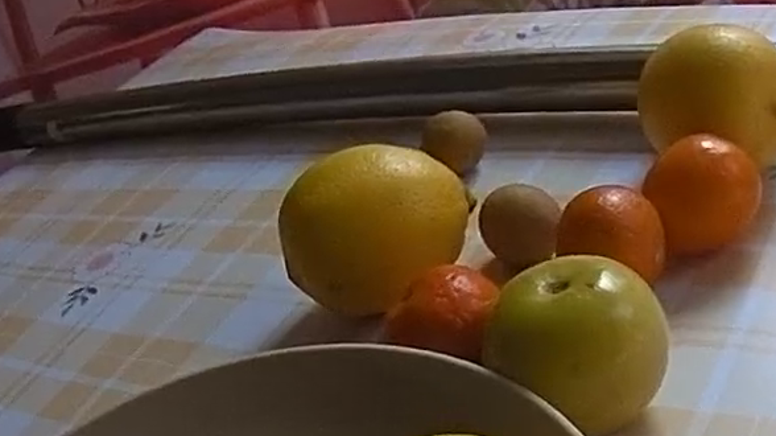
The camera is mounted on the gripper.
After releasing the lemon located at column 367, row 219, which way in the camera image should the wrist move to get to the green apple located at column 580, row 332, right or left?
[A] right [B] left

A

Would the NumPy slice img[:, img.shape[1] // 2:] include the green apple?
[A] yes [B] no

A

If you scatter-plot the objects' pixel coordinates on matplotlib's default y-up axes without inverting them, which of the green apple or the lemon is plotted lower?
[A] the lemon [B] the green apple

A

